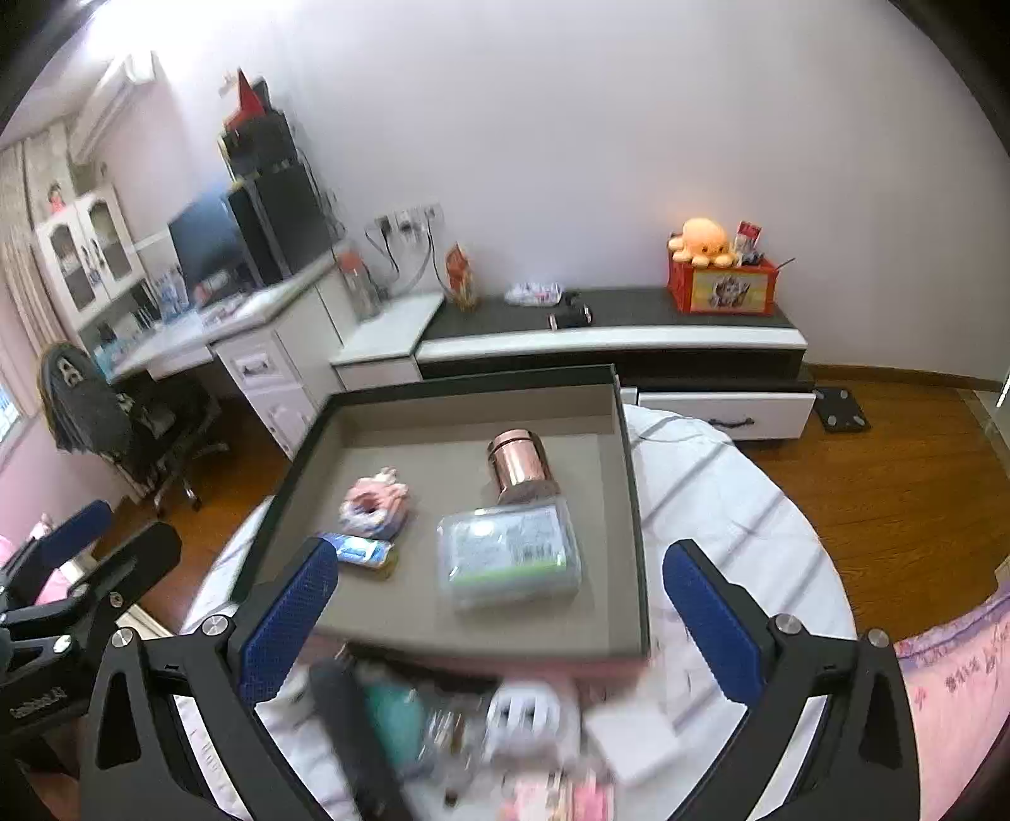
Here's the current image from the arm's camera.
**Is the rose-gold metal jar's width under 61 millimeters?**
yes

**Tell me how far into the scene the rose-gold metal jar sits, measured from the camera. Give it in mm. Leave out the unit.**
281

